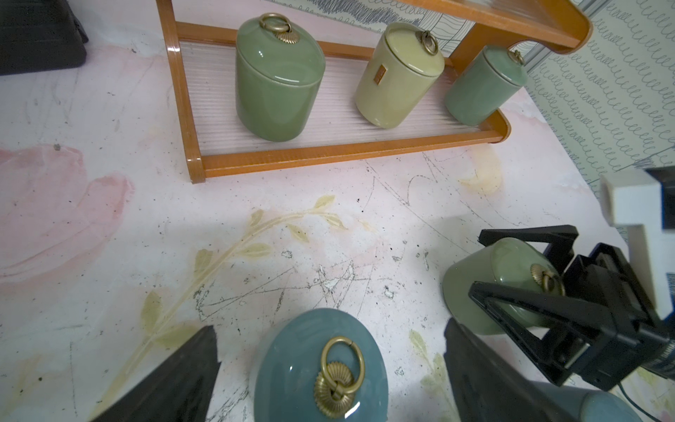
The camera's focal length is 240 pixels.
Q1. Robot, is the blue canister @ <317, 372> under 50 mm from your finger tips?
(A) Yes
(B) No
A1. A

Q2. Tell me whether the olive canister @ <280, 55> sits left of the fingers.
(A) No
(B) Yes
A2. B

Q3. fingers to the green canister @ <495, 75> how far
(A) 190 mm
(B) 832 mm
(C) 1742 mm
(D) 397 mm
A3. D

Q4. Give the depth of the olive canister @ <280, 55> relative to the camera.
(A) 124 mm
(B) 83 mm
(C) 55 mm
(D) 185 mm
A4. D

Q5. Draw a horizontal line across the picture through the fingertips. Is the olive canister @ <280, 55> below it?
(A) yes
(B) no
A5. B

